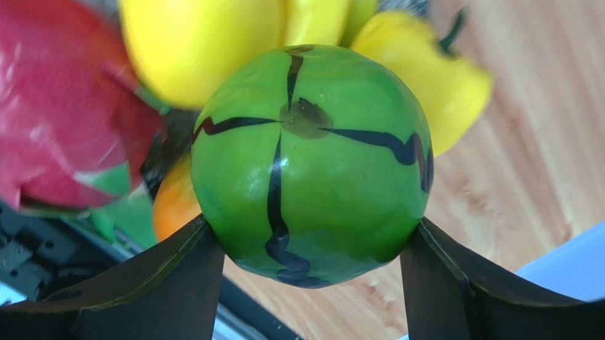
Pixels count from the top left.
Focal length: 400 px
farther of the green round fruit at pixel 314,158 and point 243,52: point 243,52
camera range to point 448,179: 12.3 inches
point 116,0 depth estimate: 8.7 inches
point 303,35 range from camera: 6.7 inches
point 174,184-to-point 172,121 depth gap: 1.9 inches
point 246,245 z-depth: 4.4 inches
